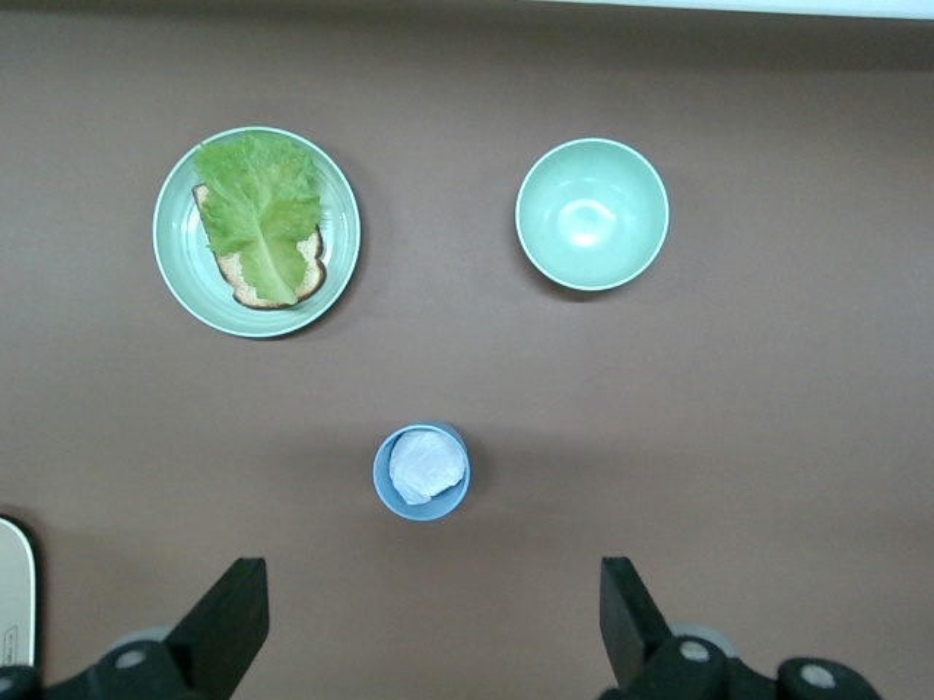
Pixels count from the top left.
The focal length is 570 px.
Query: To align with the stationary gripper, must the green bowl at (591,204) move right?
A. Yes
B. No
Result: B. No
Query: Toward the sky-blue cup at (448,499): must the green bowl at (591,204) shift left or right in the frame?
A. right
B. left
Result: B. left
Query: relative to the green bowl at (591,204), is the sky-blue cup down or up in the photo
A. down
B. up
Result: A. down
